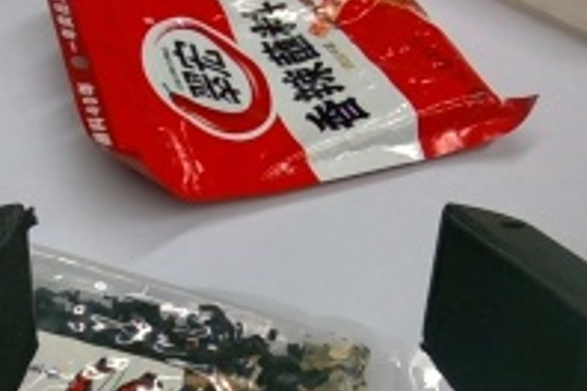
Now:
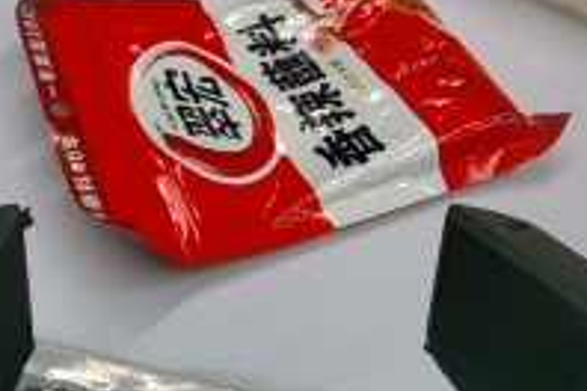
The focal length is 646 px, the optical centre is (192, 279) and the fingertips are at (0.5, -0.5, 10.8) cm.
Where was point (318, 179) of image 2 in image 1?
[308, 139]
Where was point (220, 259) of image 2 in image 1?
[217, 200]
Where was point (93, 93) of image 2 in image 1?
[109, 53]
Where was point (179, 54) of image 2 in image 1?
[188, 29]
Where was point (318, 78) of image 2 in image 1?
[313, 57]
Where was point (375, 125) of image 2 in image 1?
[361, 98]
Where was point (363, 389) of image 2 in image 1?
[337, 312]
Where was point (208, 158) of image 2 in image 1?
[209, 115]
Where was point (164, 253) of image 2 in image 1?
[169, 189]
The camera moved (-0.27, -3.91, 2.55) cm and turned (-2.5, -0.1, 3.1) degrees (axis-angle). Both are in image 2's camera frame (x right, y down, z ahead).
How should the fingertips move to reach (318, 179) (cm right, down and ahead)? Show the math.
In image 1: (308, 139)
Lens distortion: small
Corrected for the turn = (308, 139) rotated by (2.5, 0.1, -3.1) degrees = (302, 103)
Parallax in y = 103 − 179 = -76 px
Pixels from centre = 103 − 279 = -176 px
Depth = (focal length × move down − pixels from centre × move ahead) ÷ parallax = (646 × (-3.91) − (-176) × 2.55) ÷ (-76) = (-2525.86 − (-448.8)) ÷ (-76) = -2077.06 ÷ (-76) = 27.3 cm
Right of the camera = (x − centre x) × depth ÷ focal length = (318 − 192) × 27.3 ÷ 646 = 5.3 cm
Down from the camera = (y − centre y) × depth ÷ focal length = (179 − 279) × 27.3 ÷ 646 = -4.2 cm
Offset = (right, down, depth) − fingertips = (5.3, -4.2, 27.3) − (0.5, -0.5, 10.8) = (4.8, -3.7, 16.5) cm
Between the fingers? no
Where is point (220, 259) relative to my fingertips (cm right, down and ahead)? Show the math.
In image 1: (217, 200)
Lens distortion: small
Corrected for the turn = (217, 200) rotated by (2.5, 0.1, -3.1) degrees = (213, 170)
Parallax in y = 170 − 259 = -89 px
Pixels from centre = 170 − 279 = -109 px
Depth = (focal length × move down − pixels from centre × move ahead) ÷ parallax = (646 × (-3.91) − (-109) × 2.55) ÷ (-89) = (-2525.86 − (-277.95)) ÷ (-89) = -2247.91 ÷ (-89) = 25.3 cm
Right of the camera = (x − centre x) × depth ÷ focal length = (220 − 192) × 25.3 ÷ 646 = 1.1 cm
Down from the camera = (y − centre y) × depth ÷ focal length = (259 − 279) × 25.3 ÷ 646 = -0.8 cm
Offset = (right, down, depth) − fingertips = (1.1, -0.8, 25.3) − (0.5, -0.5, 10.8) = (0.6, -0.3, 14.5) cm
Between the fingers? no
